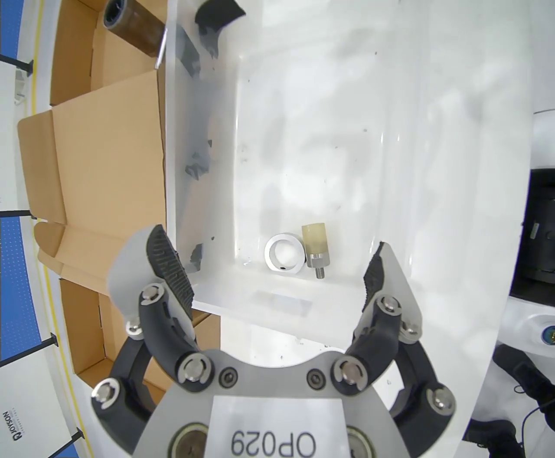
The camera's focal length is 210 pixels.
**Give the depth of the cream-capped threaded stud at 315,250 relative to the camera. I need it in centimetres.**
approx. 21.9 cm

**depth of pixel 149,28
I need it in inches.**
approx. 10.2 in

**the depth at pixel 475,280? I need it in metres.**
approx. 0.184 m

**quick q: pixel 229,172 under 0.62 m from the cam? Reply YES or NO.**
YES

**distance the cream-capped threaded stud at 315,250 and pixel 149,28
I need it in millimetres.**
approx. 367 mm

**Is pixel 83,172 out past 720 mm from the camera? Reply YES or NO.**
NO

